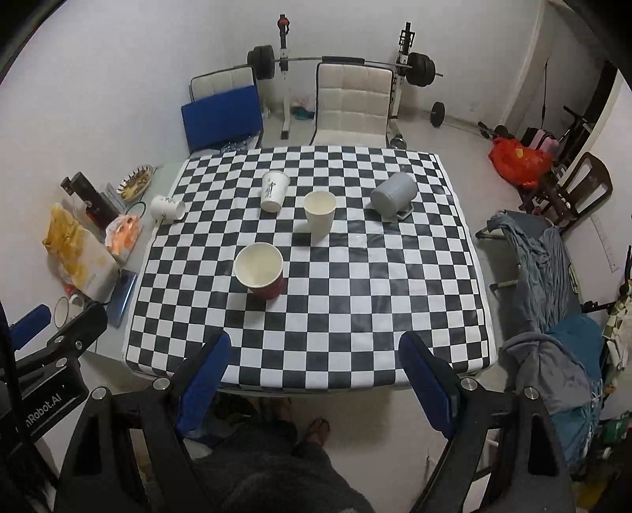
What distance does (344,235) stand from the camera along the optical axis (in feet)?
1.871

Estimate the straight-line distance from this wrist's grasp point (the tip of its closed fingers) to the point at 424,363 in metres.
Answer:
0.060

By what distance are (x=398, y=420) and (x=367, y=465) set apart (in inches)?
11.02

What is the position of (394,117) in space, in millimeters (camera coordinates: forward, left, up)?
(1892, -764, 1427)

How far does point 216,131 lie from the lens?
46.03 inches

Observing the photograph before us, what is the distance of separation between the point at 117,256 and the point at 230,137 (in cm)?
101.6

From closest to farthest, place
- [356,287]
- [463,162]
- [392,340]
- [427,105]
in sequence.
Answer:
[392,340] < [356,287] < [463,162] < [427,105]

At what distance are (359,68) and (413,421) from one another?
70.56 inches

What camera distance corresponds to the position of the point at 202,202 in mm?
634

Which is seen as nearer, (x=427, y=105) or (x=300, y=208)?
(x=300, y=208)

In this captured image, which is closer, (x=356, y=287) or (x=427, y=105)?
(x=356, y=287)

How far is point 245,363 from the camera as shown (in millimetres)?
446

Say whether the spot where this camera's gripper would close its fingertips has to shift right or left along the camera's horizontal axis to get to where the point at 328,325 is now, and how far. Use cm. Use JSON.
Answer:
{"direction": "right", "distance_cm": 2.7}

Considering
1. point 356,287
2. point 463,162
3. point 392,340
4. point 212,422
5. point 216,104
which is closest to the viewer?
point 392,340

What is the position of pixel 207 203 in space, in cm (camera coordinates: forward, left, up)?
(63.0, 30.3, 18.4)

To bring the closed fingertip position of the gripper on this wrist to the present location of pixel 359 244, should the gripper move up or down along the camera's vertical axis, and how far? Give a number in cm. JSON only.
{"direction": "up", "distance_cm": 9.2}

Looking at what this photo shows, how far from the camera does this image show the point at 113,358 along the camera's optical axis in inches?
17.24

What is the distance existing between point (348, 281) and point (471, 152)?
2347 mm

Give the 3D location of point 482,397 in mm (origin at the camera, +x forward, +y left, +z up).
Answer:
(64, -62, -47)

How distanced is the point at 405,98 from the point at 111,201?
2.650 m

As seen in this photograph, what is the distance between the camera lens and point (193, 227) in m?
0.595

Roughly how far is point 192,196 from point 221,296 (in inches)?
13.86

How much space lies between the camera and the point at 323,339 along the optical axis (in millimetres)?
467

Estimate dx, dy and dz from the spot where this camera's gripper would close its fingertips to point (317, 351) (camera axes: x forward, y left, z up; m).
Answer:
(0.327, -0.006, -0.126)

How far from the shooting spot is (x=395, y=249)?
0.551m

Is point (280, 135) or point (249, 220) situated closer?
point (249, 220)

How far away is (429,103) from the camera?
6.435ft
